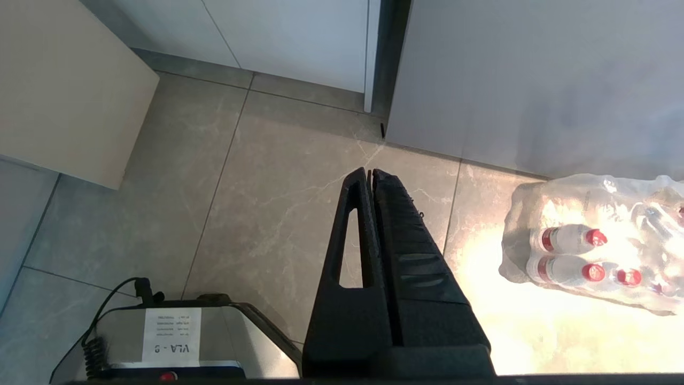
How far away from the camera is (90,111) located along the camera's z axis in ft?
2.31

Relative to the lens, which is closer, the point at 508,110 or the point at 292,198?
the point at 508,110

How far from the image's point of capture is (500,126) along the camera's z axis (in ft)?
2.09

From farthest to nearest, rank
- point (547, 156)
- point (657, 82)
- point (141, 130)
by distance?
point (141, 130) → point (547, 156) → point (657, 82)

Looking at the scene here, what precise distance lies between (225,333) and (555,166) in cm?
73.5

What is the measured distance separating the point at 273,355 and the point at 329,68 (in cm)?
57.1

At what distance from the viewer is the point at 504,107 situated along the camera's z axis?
576mm

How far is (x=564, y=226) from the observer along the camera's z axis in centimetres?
69.9

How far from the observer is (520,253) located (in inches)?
31.45

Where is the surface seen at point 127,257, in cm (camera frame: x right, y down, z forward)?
(-53.4, 15.8, 84.1)

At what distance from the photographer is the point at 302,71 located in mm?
774

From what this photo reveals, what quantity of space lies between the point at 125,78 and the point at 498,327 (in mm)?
1025

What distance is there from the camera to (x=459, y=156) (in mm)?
810

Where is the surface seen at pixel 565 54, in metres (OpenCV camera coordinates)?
(0.281, -0.176, 0.428)

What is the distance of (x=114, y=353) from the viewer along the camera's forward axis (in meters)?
0.59

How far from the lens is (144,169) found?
0.88 m

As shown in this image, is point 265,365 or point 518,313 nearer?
point 265,365

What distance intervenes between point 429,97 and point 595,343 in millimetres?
667

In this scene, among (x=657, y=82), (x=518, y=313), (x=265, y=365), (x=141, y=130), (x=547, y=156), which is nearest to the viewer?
(x=657, y=82)

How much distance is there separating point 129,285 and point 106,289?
5.8 cm

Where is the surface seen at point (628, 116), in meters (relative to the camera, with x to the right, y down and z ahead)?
(0.434, -0.117, 0.515)

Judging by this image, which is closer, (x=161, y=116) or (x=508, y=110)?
(x=508, y=110)

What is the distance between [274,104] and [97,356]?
0.64 m
